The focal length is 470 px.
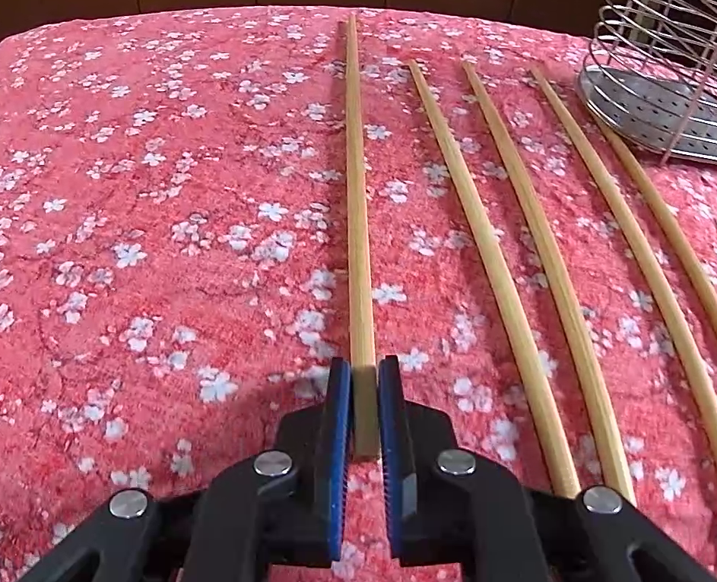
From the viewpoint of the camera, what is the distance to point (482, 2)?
3.708 ft

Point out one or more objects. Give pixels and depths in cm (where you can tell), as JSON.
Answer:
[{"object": "bamboo chopstick", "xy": [356, 202], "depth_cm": 16.7}, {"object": "wire utensil holder", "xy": [702, 35]}, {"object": "red flowered tablecloth", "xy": [64, 255], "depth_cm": 15.0}]

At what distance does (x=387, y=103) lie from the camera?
0.694ft

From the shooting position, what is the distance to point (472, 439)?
0.12 meters

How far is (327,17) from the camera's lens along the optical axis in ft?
0.89

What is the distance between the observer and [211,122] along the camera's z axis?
0.20 m

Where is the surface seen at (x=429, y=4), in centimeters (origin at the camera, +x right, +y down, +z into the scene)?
(20.3, -81.1, 114.8)

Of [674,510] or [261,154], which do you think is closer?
[674,510]

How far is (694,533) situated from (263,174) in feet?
0.66

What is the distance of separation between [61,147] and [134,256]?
0.09 meters

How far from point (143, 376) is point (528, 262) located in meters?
0.13

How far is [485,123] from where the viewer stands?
207 millimetres

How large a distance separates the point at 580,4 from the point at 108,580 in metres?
1.54

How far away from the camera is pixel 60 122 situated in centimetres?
19.7

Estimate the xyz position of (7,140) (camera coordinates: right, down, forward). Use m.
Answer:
(-0.188, -0.076, 0.189)

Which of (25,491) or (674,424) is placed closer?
(25,491)

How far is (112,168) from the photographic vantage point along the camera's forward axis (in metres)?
0.18

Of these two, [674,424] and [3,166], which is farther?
[3,166]
